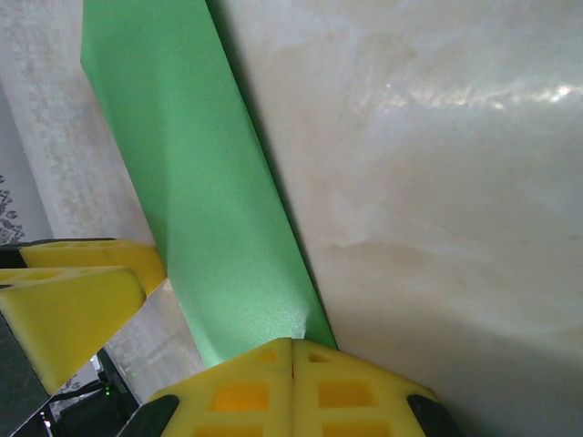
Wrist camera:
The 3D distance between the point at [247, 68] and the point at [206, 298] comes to 83 millimetres.
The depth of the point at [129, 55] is 115 millimetres.
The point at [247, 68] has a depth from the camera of 77 millimetres.
